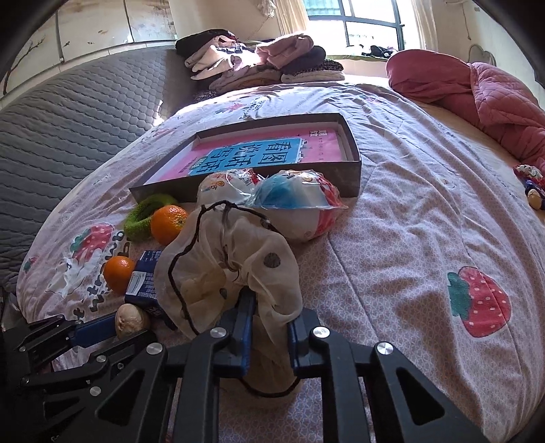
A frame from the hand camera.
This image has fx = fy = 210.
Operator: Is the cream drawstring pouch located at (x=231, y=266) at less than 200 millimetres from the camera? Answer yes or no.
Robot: Yes
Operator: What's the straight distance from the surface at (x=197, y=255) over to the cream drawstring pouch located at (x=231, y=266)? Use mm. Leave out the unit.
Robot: 20
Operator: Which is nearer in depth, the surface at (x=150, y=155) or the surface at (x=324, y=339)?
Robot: surface at (x=324, y=339)
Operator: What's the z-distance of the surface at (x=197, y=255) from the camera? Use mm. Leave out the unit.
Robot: 108
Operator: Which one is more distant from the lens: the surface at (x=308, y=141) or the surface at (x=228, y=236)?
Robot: surface at (x=308, y=141)
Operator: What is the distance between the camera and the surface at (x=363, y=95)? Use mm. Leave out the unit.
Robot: 471
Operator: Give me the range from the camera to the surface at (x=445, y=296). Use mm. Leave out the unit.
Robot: 95
